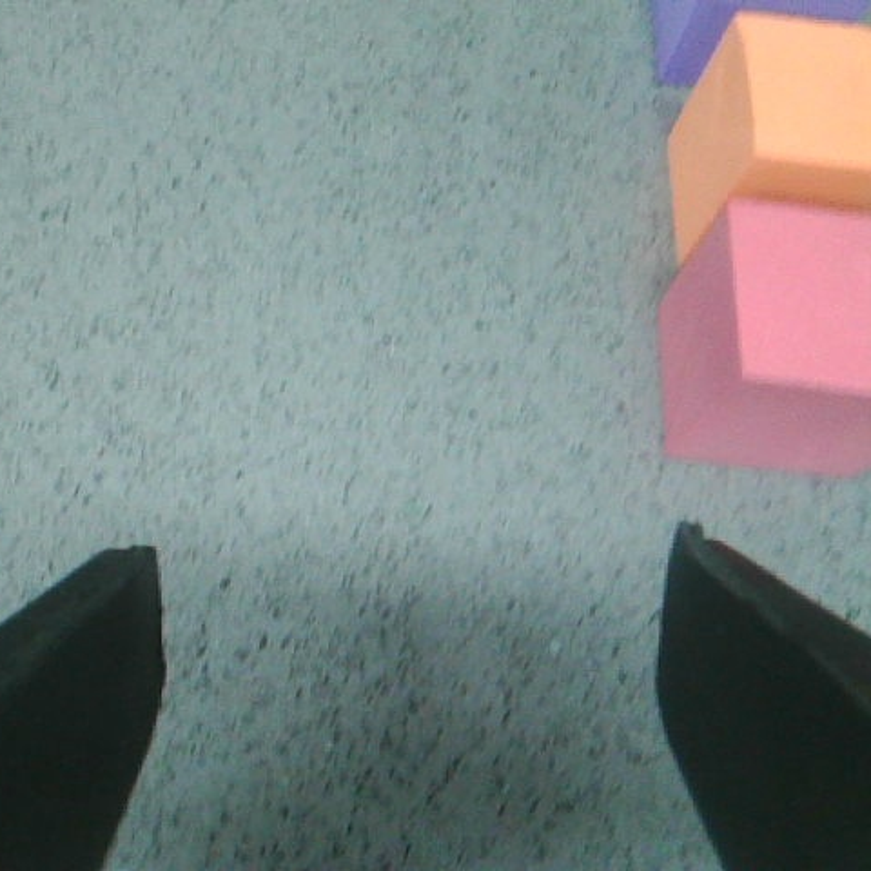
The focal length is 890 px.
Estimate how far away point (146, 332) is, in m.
0.284
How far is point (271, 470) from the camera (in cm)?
26.8
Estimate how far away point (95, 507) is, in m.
0.258
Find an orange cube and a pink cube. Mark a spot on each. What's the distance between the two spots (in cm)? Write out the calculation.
Orange cube: pixel (810, 109), depth ≈ 26.7 cm
Pink cube: pixel (810, 352), depth ≈ 23.4 cm
Offset in the image plane ≈ 7.5 cm
Depth offset = 26.7 - 23.4 = 3.3 cm
Distance = √(offset in the image plane² + depth offset²) = √(7.5² + 3.3²) = 8.2 cm
